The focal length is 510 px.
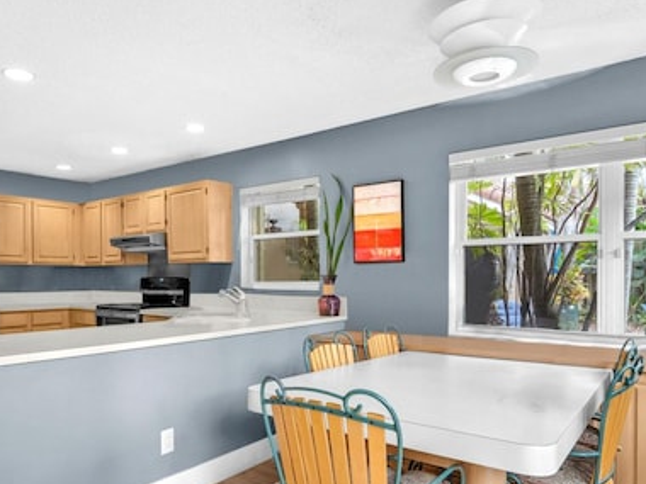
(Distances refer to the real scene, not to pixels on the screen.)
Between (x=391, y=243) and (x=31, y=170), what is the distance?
4.12 m

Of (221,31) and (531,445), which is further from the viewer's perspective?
(221,31)

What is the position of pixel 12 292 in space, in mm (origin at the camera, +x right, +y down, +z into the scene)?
(-3549, 578, 5415)

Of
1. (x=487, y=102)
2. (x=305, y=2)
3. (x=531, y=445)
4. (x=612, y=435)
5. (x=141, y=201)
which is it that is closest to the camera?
(x=531, y=445)

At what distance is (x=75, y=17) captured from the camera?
2.25m

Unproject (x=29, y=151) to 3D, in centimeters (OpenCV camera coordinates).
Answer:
(-275, -84, 456)

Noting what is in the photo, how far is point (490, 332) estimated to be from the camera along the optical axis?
136 inches

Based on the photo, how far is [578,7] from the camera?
2417mm

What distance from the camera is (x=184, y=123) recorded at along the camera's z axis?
3842 mm

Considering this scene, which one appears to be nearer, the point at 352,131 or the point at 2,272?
the point at 352,131

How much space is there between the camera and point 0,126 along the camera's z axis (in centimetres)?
376

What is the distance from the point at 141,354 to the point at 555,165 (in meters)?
2.65

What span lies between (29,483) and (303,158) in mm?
3165

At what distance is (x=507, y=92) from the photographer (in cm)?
347

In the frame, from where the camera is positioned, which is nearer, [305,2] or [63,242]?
[305,2]

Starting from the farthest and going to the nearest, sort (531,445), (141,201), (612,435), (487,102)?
(141,201), (487,102), (612,435), (531,445)

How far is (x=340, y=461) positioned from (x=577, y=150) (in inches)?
103

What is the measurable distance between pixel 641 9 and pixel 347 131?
2080mm

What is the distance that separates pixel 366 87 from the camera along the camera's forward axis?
328cm

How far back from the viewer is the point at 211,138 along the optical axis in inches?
169

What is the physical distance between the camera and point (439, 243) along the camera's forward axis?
12.0 ft

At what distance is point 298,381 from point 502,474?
31.9 inches

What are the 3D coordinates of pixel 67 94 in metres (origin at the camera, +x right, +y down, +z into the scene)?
(-1.63, -0.93, 3.16)
